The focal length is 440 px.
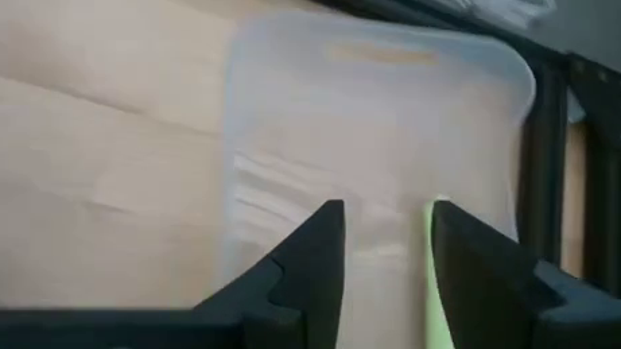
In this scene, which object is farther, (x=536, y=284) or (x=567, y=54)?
(x=567, y=54)

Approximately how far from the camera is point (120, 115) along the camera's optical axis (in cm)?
22.6

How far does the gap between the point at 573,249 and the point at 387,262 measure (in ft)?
0.43

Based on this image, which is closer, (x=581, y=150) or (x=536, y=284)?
(x=536, y=284)

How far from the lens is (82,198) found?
215 mm

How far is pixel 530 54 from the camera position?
0.910ft

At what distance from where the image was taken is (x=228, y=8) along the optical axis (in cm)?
25.1

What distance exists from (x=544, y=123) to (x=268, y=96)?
0.18 meters

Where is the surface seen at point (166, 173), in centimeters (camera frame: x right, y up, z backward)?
(-7.1, 0.1, -22.5)

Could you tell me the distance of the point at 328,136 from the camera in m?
0.25

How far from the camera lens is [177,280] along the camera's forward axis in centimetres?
21.7

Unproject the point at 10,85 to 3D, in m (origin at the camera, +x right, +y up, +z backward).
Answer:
(-0.141, 0.042, -0.217)

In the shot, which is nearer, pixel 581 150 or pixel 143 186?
pixel 143 186

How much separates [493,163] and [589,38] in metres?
1.53

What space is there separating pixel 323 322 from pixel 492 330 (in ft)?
0.10

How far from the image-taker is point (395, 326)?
0.23 m

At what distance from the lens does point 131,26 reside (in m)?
0.24
